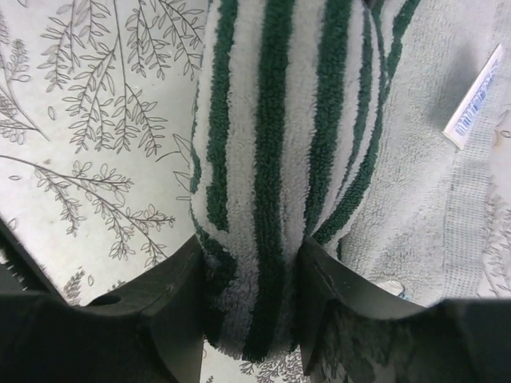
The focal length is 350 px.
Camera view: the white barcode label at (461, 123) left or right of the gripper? right
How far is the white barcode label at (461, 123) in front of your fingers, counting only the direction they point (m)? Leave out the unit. 0.039
